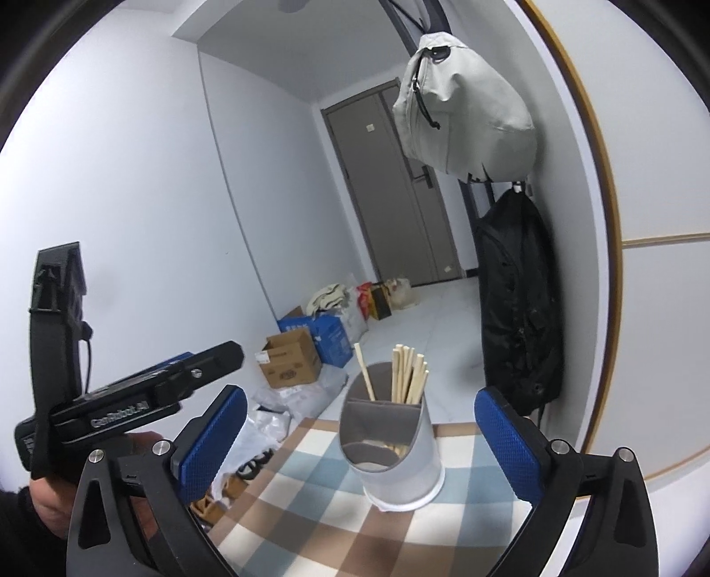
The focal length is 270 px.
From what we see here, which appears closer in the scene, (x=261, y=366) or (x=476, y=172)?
(x=476, y=172)

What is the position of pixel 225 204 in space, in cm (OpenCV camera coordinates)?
(-73.2, -55.0, 124.9)

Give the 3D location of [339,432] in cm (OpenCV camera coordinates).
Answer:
(-2.9, 15.1, 30.7)

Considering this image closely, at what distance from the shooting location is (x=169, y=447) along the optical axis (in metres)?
0.06

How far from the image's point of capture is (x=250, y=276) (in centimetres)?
137.9

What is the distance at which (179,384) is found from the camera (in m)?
0.11

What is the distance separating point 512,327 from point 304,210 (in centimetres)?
182.7

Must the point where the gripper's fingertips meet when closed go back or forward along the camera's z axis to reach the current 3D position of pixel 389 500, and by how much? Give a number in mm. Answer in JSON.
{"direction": "forward", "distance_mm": 146}

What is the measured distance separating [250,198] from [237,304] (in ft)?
2.12

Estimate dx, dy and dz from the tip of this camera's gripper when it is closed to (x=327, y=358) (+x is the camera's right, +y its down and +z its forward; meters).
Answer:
(-0.192, 0.237, 1.332)

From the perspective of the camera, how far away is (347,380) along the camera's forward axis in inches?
56.03

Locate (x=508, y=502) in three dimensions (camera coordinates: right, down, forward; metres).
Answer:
(0.176, 0.234, 0.233)

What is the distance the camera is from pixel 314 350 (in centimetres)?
134.3

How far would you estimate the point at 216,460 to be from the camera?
0.07 m

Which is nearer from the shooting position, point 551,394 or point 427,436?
point 427,436

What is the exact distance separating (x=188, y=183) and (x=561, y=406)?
1.61m

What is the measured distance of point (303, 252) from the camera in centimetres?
184.9

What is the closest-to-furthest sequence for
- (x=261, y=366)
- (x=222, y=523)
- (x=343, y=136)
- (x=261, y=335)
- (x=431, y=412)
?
(x=222, y=523) < (x=431, y=412) < (x=261, y=366) < (x=261, y=335) < (x=343, y=136)

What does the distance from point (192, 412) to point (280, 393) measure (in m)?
0.44

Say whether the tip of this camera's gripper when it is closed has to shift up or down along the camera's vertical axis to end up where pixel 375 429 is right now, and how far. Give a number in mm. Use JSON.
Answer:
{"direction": "down", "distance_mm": 115}

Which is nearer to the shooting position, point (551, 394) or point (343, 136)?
point (551, 394)

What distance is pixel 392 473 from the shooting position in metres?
0.25

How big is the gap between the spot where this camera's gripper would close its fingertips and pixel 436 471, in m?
0.25

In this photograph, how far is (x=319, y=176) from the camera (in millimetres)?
2189

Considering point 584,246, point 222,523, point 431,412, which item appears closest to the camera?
point 584,246

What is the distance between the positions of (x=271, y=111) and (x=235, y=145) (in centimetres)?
62.6

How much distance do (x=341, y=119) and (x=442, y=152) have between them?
8.017 feet
